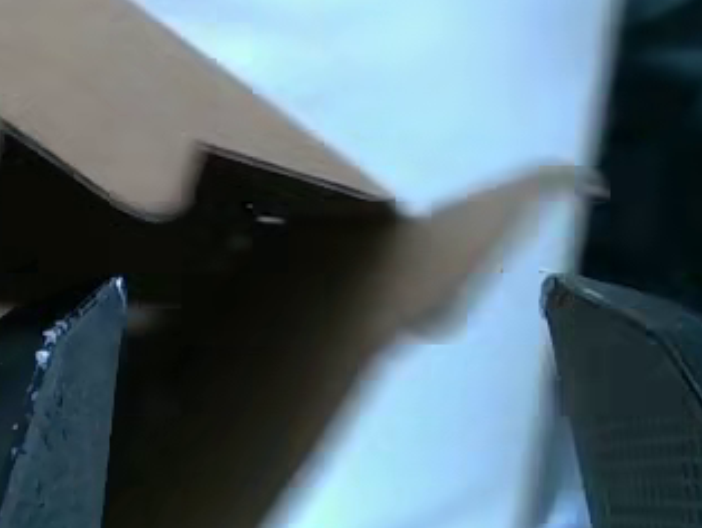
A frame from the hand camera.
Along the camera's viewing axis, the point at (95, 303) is eight centimetres out.
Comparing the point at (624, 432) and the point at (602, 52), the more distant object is the point at (602, 52).
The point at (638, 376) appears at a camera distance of eight centimetres.
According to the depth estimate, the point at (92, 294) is eight centimetres from the camera.
